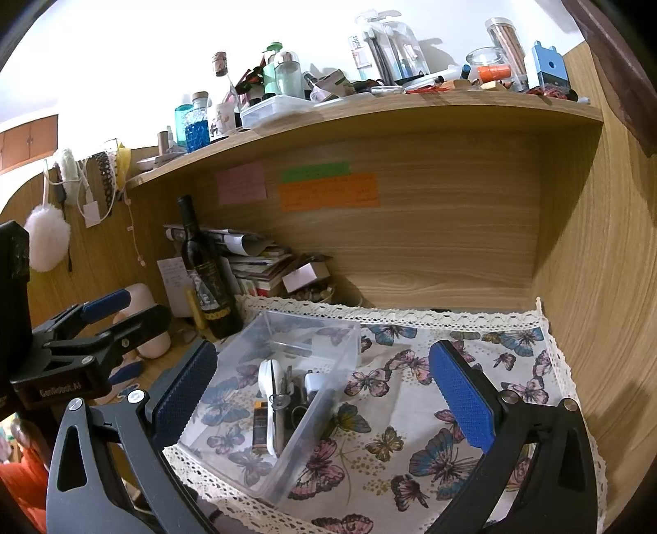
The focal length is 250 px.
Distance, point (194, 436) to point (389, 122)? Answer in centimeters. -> About 47.6 cm
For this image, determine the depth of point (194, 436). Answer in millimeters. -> About 256 mm
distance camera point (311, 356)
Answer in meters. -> About 0.399 m
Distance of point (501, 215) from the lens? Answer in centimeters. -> About 36.3 cm
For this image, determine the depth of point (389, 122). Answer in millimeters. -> About 262 mm
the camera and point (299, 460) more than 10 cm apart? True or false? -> True
